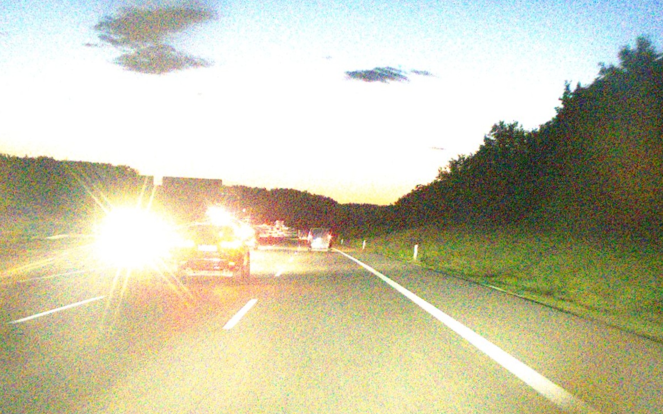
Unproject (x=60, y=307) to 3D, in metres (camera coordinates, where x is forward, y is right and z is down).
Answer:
(17.56, -5.22, 1.85)

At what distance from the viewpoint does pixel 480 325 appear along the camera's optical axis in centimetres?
1565

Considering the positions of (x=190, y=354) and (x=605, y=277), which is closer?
(x=190, y=354)

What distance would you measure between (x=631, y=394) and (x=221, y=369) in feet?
14.4

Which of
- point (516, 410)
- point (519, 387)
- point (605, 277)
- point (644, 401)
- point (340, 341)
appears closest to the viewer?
point (516, 410)

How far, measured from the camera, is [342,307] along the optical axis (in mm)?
18950

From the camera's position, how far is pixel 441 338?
44.6 ft

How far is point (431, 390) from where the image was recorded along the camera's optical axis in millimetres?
8994

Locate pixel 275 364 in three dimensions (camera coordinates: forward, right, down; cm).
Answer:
(1063, -65, 176)

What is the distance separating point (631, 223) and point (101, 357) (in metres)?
27.3

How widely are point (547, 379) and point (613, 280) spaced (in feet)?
62.4

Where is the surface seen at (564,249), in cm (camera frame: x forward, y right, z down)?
(3816, 983, 170)

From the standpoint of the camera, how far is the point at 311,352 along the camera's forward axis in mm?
11720

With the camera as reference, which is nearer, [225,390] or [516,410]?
[516,410]

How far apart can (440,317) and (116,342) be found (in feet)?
22.2

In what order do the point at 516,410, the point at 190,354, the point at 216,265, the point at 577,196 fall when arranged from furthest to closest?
the point at 577,196, the point at 216,265, the point at 190,354, the point at 516,410

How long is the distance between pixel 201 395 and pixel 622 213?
31.1m

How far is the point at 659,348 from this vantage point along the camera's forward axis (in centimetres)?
1274

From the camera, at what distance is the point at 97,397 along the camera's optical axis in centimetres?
833

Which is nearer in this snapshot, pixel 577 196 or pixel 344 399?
pixel 344 399

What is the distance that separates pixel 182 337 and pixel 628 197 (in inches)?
1151

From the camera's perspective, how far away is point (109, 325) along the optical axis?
14722mm

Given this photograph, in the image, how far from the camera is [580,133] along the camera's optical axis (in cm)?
7425
